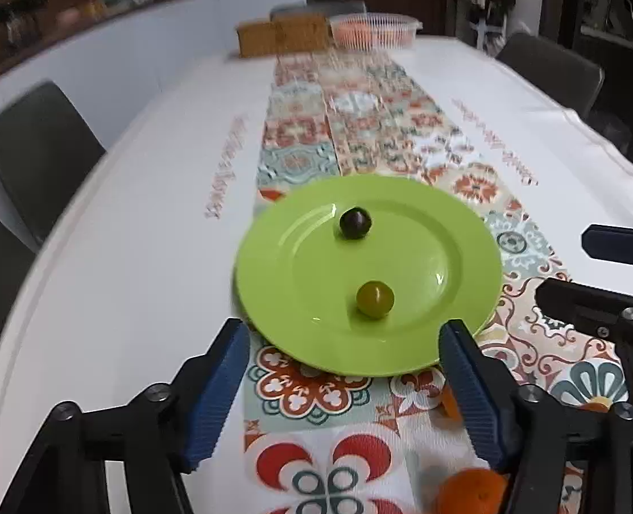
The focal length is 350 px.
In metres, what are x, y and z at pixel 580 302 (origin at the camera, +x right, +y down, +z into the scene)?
(0.106, 0.020, 0.111)

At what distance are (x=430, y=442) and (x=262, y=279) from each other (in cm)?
17.5

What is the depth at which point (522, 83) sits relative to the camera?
62.6 cm

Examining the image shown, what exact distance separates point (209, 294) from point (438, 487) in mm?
233

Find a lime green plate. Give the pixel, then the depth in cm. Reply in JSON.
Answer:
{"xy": [417, 349], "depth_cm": 22.1}

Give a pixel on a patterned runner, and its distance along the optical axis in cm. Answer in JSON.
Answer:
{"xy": [377, 122], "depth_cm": 49.5}

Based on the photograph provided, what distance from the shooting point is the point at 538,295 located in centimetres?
13.2

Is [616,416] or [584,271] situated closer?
[616,416]

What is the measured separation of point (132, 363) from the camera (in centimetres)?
25.0

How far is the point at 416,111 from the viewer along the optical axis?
517 mm

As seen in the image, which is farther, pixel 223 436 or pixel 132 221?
pixel 132 221

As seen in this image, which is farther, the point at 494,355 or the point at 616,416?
the point at 494,355

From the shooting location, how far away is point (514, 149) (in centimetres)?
42.3

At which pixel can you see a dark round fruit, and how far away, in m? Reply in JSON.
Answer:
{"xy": [355, 222], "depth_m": 0.303}

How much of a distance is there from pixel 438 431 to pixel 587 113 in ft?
2.181

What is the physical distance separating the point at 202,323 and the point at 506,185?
1.176 ft

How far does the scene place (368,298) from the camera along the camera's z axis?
0.244m

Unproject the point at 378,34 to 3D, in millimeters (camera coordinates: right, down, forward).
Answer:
(159, -604, 801)

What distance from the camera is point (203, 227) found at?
0.359 metres

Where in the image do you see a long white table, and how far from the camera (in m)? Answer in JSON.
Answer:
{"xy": [132, 247], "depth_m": 0.348}

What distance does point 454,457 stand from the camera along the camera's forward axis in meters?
0.181
